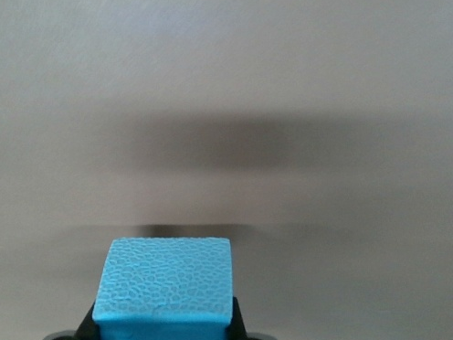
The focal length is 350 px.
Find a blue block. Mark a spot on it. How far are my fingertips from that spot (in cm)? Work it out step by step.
Where the fingertips would meet: pixel (169, 315), depth ≈ 16.4 cm
Blue block: pixel (163, 313), depth ≈ 12.9 cm
Ahead = object depth - fingertip depth = 12.9 - 16.4 = -3.5 cm
Right of the fingertips ≈ 0.0 cm
Down from the fingertips ≈ -1.4 cm
Total distance = √(ahead² + right² + down²) = √((-3.5)² + 0.0² + (-1.4)²) = 3.8 cm
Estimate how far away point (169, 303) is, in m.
0.13
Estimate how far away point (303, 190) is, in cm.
21.0
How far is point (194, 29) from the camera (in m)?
0.18
